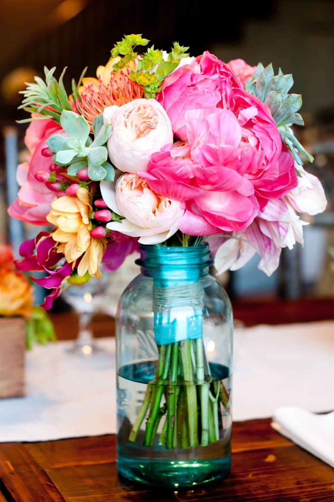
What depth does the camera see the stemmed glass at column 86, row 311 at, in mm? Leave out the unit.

1347

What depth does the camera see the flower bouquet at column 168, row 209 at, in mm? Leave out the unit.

781

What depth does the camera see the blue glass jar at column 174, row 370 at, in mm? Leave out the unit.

843

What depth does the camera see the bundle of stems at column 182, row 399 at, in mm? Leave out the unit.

845

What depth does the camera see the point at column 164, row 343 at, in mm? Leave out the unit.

844

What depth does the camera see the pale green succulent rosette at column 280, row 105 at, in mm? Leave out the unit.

816

